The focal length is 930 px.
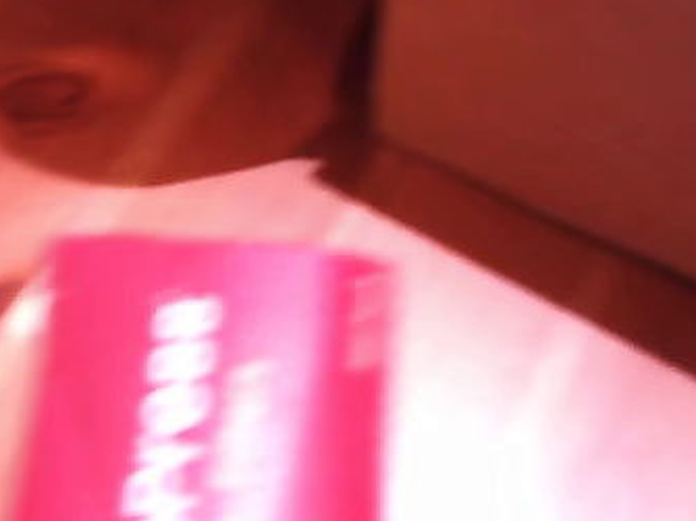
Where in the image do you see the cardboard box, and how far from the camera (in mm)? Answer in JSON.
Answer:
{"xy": [638, 65], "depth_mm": 150}

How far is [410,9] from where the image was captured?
16.4 centimetres

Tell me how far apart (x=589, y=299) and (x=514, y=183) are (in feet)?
0.086

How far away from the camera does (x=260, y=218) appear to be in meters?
0.187

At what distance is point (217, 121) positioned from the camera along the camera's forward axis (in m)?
0.198

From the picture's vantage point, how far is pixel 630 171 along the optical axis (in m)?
0.169

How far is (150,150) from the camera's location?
194mm

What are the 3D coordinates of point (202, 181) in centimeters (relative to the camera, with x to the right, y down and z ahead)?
(-3.0, -1.6, 19.1)

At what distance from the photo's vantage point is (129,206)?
0.188 m

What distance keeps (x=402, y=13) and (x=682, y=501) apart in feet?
0.313

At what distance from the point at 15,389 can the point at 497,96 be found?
0.332 ft

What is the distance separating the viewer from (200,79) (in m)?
0.203

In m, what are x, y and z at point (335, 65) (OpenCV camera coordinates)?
(-0.003, -0.041, 0.206)

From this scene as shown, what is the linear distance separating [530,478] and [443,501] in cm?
1.6

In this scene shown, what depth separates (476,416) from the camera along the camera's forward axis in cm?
17.0
